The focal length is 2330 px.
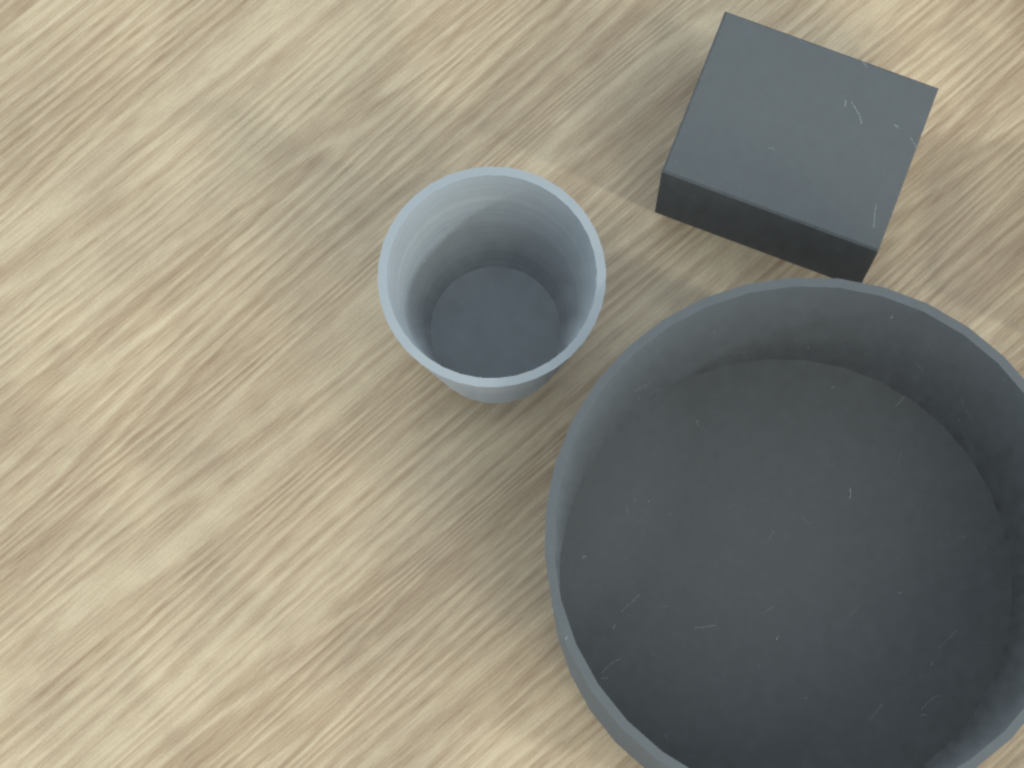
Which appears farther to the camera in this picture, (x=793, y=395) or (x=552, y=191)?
(x=793, y=395)

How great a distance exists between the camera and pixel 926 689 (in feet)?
2.65

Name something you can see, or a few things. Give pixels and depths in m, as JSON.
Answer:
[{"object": "box", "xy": [793, 149], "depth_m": 0.805}]

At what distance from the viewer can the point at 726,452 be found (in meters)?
0.83

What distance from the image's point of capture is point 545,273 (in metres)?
0.83

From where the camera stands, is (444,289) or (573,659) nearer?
(573,659)

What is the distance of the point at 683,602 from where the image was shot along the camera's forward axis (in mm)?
817

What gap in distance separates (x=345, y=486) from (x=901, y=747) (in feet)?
0.70

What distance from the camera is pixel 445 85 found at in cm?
86.4

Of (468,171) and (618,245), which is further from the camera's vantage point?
(618,245)

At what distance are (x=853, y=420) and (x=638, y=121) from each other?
0.14 m

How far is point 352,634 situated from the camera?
0.82 meters

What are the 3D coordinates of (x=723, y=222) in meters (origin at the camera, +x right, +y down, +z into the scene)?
(0.076, -0.058, 0.832)

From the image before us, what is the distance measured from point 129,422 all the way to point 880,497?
0.27 m

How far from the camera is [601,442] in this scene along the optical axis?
0.82 meters

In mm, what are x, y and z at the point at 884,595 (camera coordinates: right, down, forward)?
(131, 74, 816)

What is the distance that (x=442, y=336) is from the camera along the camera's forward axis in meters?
0.84

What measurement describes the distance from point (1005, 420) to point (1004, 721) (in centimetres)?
10.2
